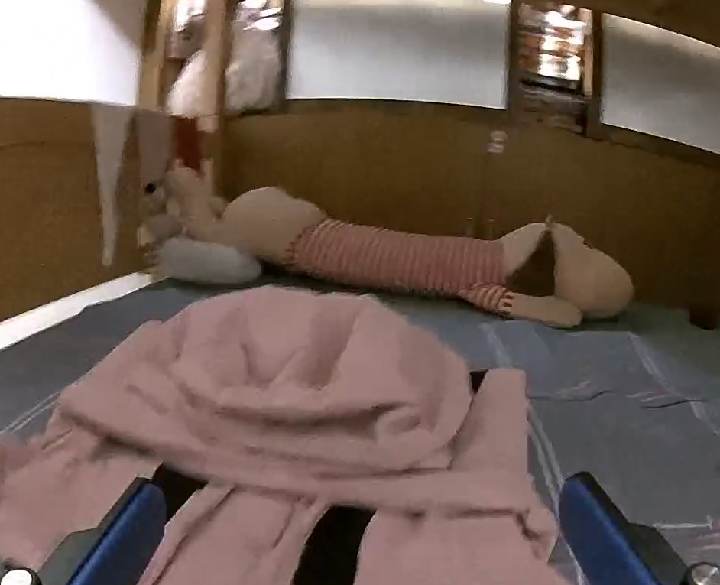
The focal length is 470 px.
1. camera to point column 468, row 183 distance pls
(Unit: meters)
The depth is 1.336 m.
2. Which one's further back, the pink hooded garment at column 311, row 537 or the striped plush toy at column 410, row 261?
My answer is the striped plush toy.
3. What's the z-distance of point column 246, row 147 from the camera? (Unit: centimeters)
It's about 145.0 cm away.
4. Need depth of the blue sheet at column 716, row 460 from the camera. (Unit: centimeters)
Roughly 44.0 cm.
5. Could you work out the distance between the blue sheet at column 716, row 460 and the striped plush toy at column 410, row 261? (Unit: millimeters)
Estimated: 791 mm.
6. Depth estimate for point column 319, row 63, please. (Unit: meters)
About 1.422 m.
